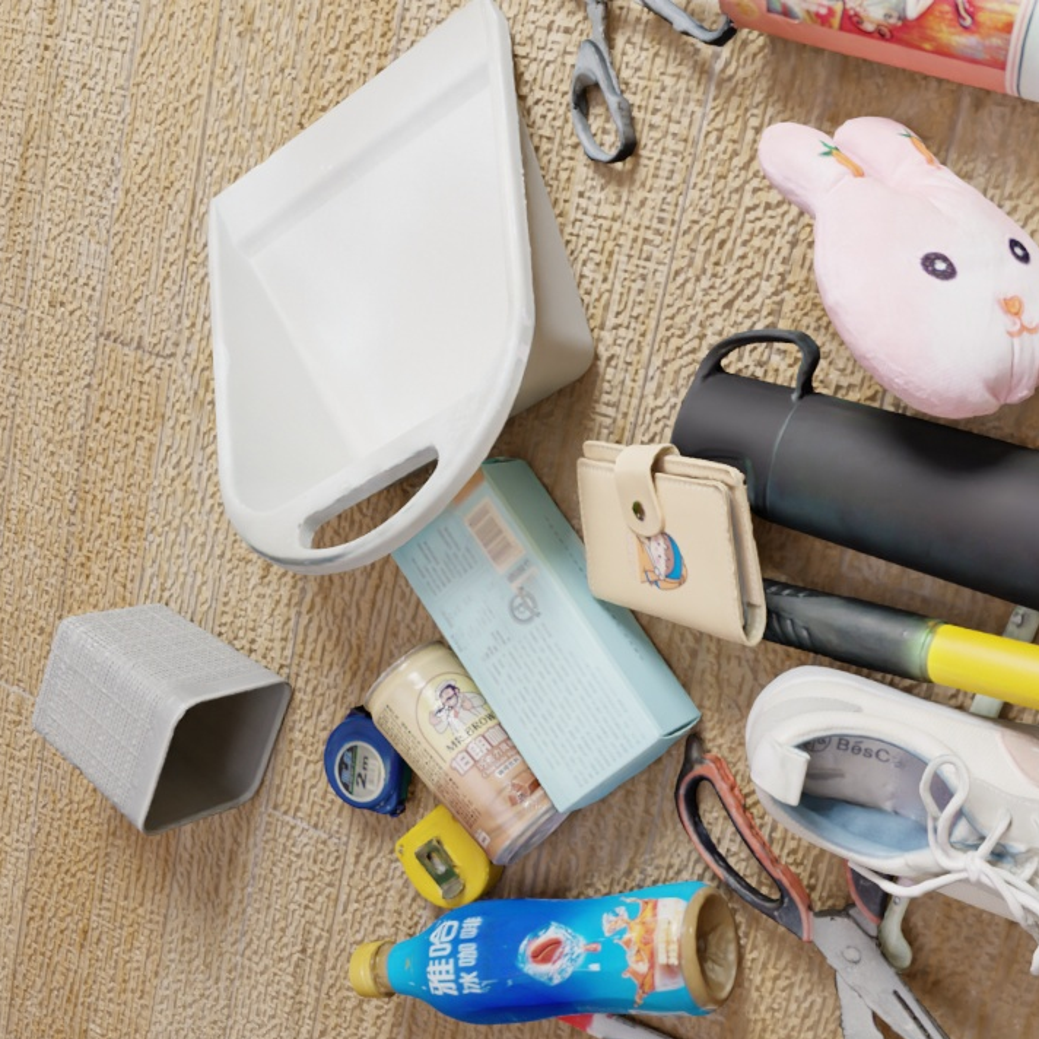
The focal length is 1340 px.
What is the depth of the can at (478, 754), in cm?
71.5
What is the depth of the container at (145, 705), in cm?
79.1
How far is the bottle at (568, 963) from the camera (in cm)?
70.7
